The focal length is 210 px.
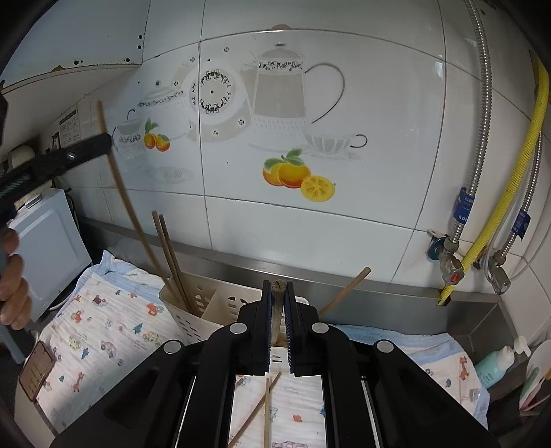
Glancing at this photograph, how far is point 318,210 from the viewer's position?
0.294 meters

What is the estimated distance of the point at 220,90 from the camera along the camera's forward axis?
232 mm

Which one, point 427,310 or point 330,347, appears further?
point 427,310

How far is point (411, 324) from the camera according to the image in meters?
0.333

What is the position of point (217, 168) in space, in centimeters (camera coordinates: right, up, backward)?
(-8.6, 9.9, -29.7)

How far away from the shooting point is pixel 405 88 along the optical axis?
0.567ft

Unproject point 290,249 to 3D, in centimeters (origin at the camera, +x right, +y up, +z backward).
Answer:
(2.5, -2.5, -34.3)

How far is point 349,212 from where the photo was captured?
0.928 feet

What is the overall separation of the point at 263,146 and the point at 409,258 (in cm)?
28.1

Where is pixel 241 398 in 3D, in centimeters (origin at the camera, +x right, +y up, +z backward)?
(-5.2, -25.5, -25.5)

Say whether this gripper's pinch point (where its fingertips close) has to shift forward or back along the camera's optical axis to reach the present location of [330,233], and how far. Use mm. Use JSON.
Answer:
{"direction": "forward", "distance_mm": 179}

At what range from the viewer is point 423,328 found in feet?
1.088

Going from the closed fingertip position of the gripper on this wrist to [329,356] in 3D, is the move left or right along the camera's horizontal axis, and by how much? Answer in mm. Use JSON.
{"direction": "right", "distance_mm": 17}

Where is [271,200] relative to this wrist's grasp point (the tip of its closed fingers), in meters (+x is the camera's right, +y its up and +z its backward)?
(-0.006, 0.086, -0.175)

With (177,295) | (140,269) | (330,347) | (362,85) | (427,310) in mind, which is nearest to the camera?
(330,347)

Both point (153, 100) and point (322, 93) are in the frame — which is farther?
point (153, 100)

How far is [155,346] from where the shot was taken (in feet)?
1.024

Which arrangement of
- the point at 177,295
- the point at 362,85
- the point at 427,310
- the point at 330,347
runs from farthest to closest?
the point at 427,310
the point at 177,295
the point at 362,85
the point at 330,347

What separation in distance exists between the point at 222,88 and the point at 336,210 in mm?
233

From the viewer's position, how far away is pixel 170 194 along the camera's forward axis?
0.347 m

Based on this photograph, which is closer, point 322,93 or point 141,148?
point 322,93

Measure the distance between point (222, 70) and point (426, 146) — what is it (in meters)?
0.284

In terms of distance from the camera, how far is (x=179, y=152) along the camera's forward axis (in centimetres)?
29.7

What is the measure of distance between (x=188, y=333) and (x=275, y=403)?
178mm

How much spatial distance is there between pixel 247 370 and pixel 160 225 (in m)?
0.251

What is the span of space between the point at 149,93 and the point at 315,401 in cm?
56.6

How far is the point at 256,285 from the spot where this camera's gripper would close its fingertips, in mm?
247
